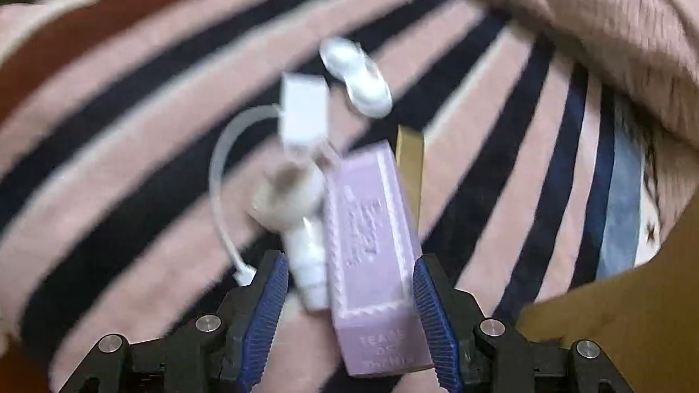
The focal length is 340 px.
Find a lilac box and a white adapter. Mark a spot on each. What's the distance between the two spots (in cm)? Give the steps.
Lilac box: at (374, 240), depth ≈ 14.4 cm
White adapter: at (304, 111), depth ≈ 19.7 cm
Difference across the image ≈ 7.5 cm
Depth difference = 19.7 − 14.4 = 5.3 cm
Distance = √(difference across the image² + depth difference²) = √(7.5² + 5.3²) = 9.2 cm
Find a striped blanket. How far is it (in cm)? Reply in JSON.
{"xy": [137, 64], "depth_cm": 18.4}
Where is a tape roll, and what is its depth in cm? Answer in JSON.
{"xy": [292, 191], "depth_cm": 15.3}
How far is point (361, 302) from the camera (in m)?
0.13
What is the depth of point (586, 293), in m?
0.14
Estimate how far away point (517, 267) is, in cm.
20.7
